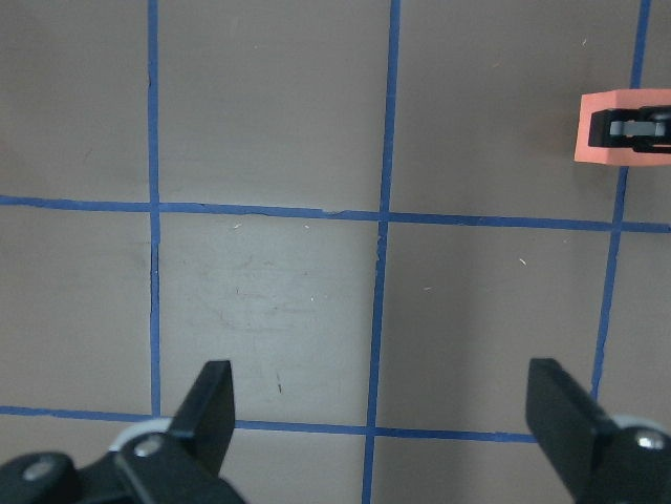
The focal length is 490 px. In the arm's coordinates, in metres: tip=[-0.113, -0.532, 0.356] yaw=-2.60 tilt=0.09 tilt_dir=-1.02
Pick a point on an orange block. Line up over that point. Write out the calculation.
Orange block: at (621, 99)
Going straight down, the gripper lands at: (363, 246)
Gap right in the image ≈ 0.211 m
Gap up in the image ≈ 0.128 m
Image right, in the arm's axes = (cos(yaw), sin(yaw)) = (cos(-2.60), sin(-2.60)) = (-0.857, -0.516)
Image up, in the arm's axes = (-sin(yaw), cos(yaw)) = (0.516, -0.857)
Move = gap right × image right + gap up × image up = 0.211 × (-0.857, -0.516) + 0.128 × (0.516, -0.857) = (-0.115, -0.219) m
Target = tip + move = (-0.113, -0.532) + (-0.115, -0.219) = (-0.228, -0.751) m
Distance to move = √((-0.115)² + (-0.219)²) = 0.247 m
Lined up to begin with (within 0.02 m)? 0.247 ≥ 0.02, so no
